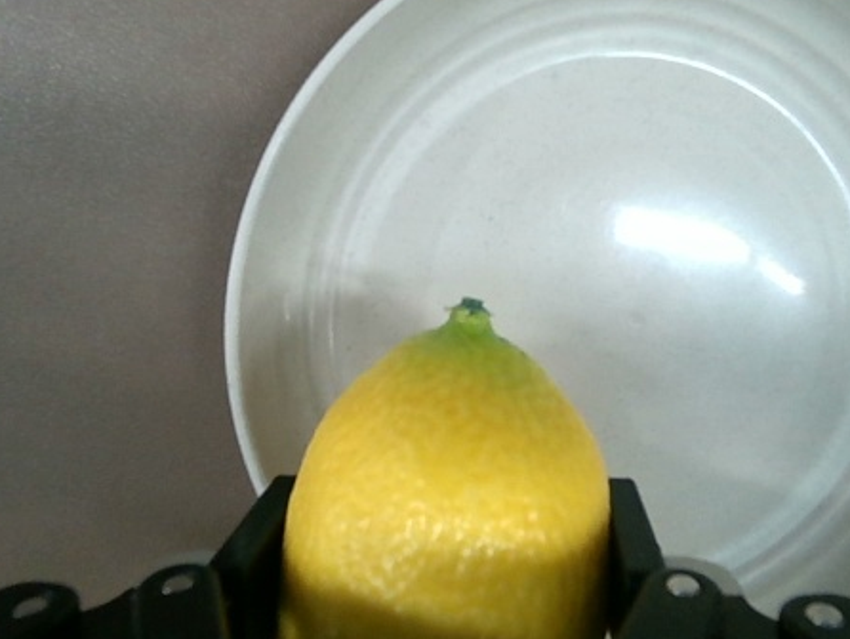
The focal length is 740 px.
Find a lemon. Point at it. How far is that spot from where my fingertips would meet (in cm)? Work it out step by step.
Where the fingertips would meet: at (453, 533), depth ≈ 16.4 cm
Lemon: at (445, 550), depth ≈ 11.1 cm
Ahead = object depth − fingertip depth = 11.1 − 16.4 = -5.3 cm
Right of the fingertips ≈ 0.2 cm
Down from the fingertips ≈ -1.8 cm
Total distance = √(ahead² + right² + down²) = √((-5.3)² + 0.2² + (-1.8)²) = 5.6 cm
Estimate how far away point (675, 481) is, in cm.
19.8
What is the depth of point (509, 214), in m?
0.188
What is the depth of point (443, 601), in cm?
10.9
